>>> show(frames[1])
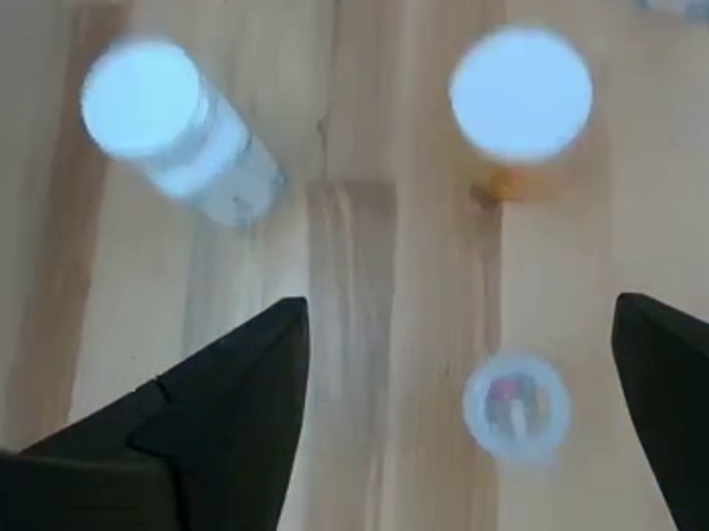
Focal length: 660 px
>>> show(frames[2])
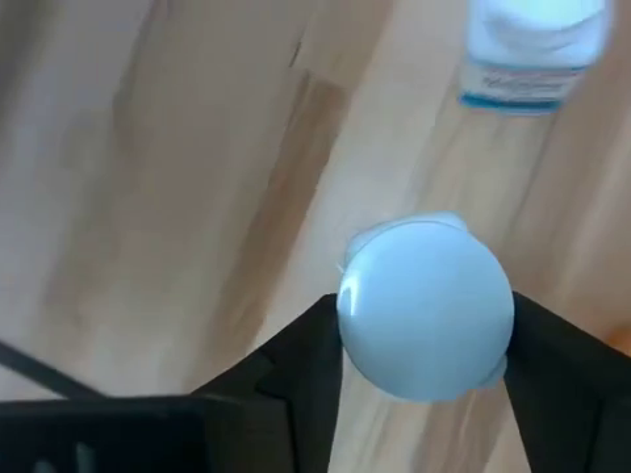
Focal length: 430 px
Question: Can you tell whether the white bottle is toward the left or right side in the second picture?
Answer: right

